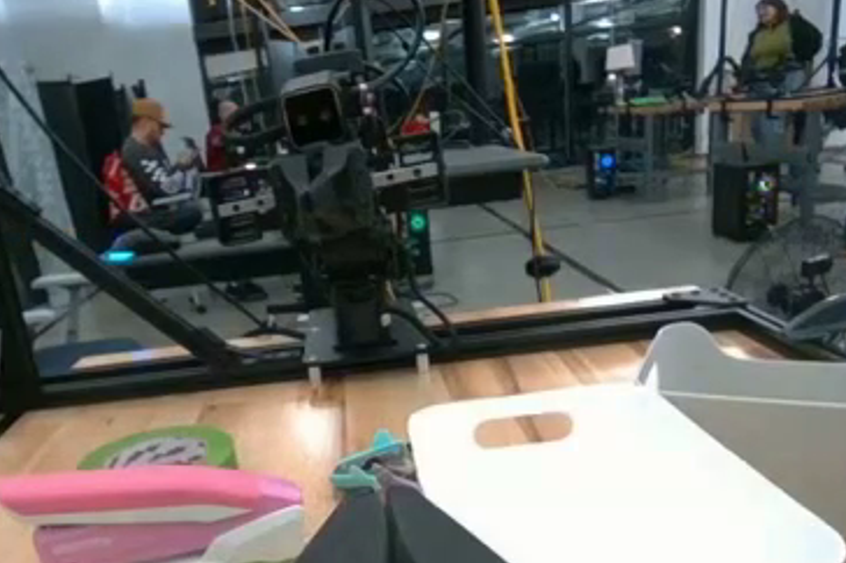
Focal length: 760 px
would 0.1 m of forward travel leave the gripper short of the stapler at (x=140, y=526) yes
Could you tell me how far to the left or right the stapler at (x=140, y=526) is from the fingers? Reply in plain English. I need to move sideways to line up with the stapler at (x=140, y=526), and the move is 0.109 m left.
